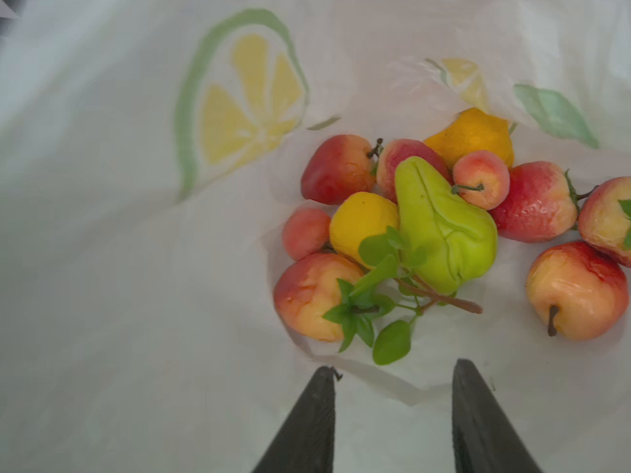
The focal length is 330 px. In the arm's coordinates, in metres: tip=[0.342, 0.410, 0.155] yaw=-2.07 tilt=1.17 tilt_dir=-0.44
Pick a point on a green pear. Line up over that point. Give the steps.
Green pear: at (443, 231)
Where the gripper would land: (395, 433)
Offset right in the picture ≈ 0.038 m
Offset up in the picture ≈ 0.088 m
Picture right, in the arm's axes = (cos(yaw), sin(yaw)) = (cos(-2.07), sin(-2.07)) = (-0.479, -0.878)
Picture up, in the arm's axes = (-sin(yaw), cos(yaw)) = (0.878, -0.479)
Move = offset right × picture right + offset up × picture up = 0.038 × (-0.479, -0.878) + 0.088 × (0.878, -0.479) = (0.059, -0.076) m
New position = tip + move = (0.342, 0.410) + (0.059, -0.076) = (0.401, 0.334) m
Length of the move = √(0.059² + (-0.076)²) = 0.096 m
Lined up before the move (within 0.02 m)? 0.096 ≥ 0.02, so no
